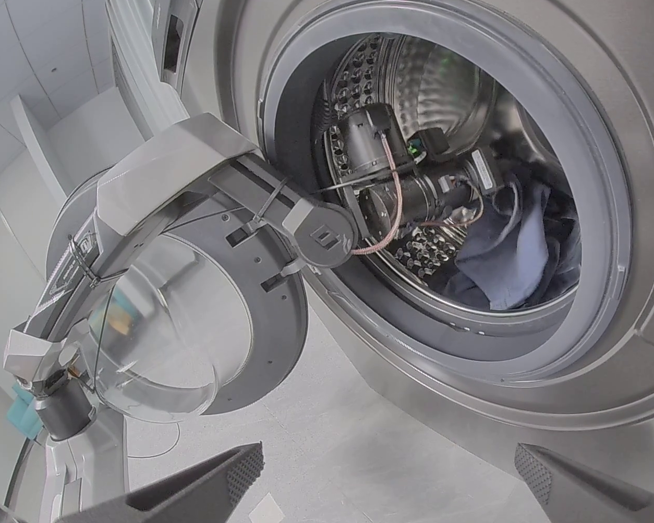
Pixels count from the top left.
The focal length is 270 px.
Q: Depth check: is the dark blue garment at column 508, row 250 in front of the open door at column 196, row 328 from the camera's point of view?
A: yes
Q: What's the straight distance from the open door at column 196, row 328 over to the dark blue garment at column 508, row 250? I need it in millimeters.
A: 463 millimetres
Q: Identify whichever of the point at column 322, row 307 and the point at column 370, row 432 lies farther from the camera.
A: the point at column 370, row 432
